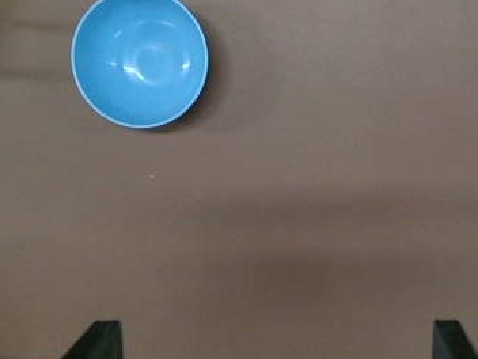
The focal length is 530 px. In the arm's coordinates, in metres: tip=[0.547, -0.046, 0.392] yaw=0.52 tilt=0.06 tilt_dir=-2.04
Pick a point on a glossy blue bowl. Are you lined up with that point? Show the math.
Glossy blue bowl: at (141, 57)
Spot straight below the gripper: (322, 146)
Error right in the picture ~ -0.187 m
Error up in the picture ~ 0.094 m
Picture right, in the arm's axes = (cos(yaw), sin(yaw)) = (cos(0.52), sin(0.52)) = (0.868, 0.497)
Picture up, in the arm's axes = (-sin(yaw), cos(yaw)) = (-0.497, 0.868)
Move = error right * picture right + error up * picture up = -0.187 * (0.868, 0.497) + 0.094 * (-0.497, 0.868) = (-0.209, -0.011) m
Target = tip + move = (0.547, -0.046) + (-0.209, -0.011) = (0.338, -0.057) m
Length of the move = sqrt((-0.209)**2 + (-0.011)**2) = 0.209 m
Lined up (within 0.02 m)? 0.209 >= 0.02, so no
